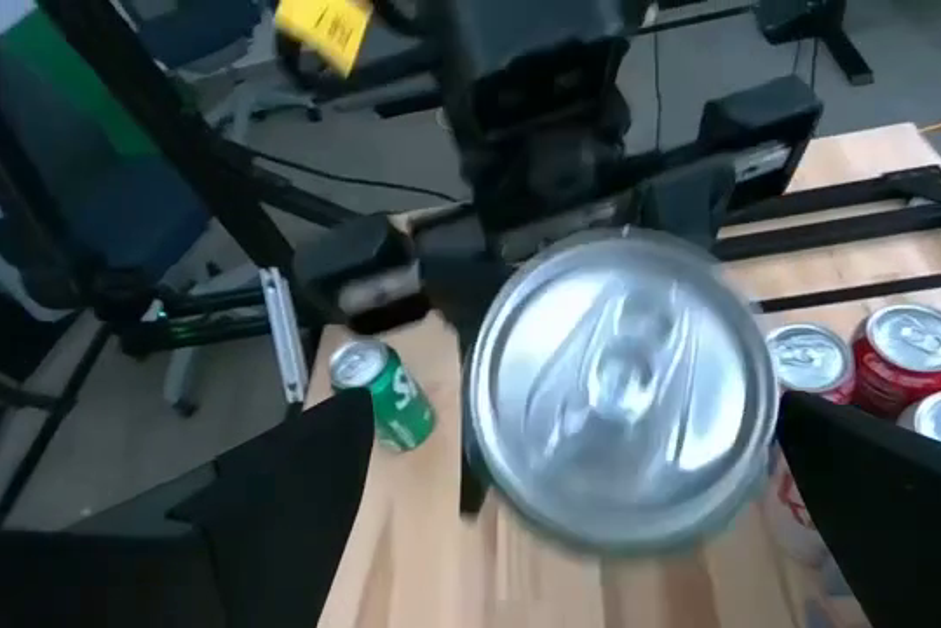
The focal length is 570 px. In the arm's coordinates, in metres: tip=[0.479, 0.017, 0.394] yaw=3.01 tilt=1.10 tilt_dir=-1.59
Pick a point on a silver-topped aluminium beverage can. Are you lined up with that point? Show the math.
Silver-topped aluminium beverage can: pixel (621, 389)
Where the gripper would land if it went straight down: (591, 410)
Gap right in the picture ≈ 0.006 m
Gap up in the picture ≈ -0.003 m
Picture right, in the arm's axes = (cos(yaw), sin(yaw)) = (cos(3.01), sin(3.01)) = (-0.991, 0.131)
Picture up, in the arm's axes = (-sin(yaw), cos(yaw)) = (-0.131, -0.991)
Move = gap right · picture right + gap up · picture up = 0.006 · (-0.991, 0.131) + (-0.003) · (-0.131, -0.991) = (-0.006, 0.004) m
Target = tip + move = (0.479, 0.017) + (-0.006, 0.004) = (0.473, 0.021) m
Length of the move = √((-0.006)² + 0.004²) = 0.007 m
Lined up (within 0.02 m)? 0.007 < 0.02, so yes
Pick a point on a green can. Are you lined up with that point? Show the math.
Green can: pixel (365, 365)
Where the gripper would land if it went straight down: (591, 410)
Gap right in the picture ≈ -0.223 m
Gap up in the picture ≈ 0.235 m
Picture right, in the arm's axes = (cos(yaw), sin(yaw)) = (cos(3.01), sin(3.01)) = (-0.991, 0.131)
Picture up, in the arm's axes = (-sin(yaw), cos(yaw)) = (-0.131, -0.991)
Move = gap right · picture right + gap up · picture up = -0.223 · (-0.991, 0.131) + 0.235 · (-0.131, -0.991) = (0.190, -0.262) m
Target = tip + move = (0.479, 0.017) + (0.190, -0.262) = (0.669, -0.245) m
Length of the move = √(0.190² + (-0.262)²) = 0.324 m
Lined up (within 0.02 m)? 0.324 ≥ 0.02, so no
